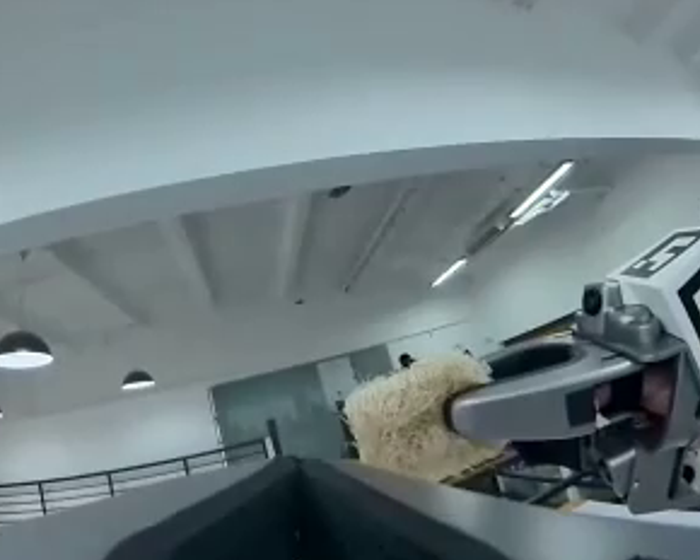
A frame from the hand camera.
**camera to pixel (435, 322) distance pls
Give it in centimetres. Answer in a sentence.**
The distance from the camera to pixel (435, 322) is 767.3 centimetres.

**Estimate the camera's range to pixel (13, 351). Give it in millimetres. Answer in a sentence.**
Pixel (13, 351) has a depth from the camera of 2041 millimetres.

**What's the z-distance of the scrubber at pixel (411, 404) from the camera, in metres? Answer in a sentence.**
Along the camera's viewing axis, the scrubber at pixel (411, 404) is 0.186 metres out.

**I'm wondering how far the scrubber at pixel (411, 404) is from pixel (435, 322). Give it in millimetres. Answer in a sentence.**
The distance separating pixel (435, 322) and the scrubber at pixel (411, 404) is roughly 7738 millimetres.

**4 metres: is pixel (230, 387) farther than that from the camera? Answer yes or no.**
Yes

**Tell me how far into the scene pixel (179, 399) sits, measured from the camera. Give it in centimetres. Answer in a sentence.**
Pixel (179, 399) is at a depth of 589.5 centimetres.

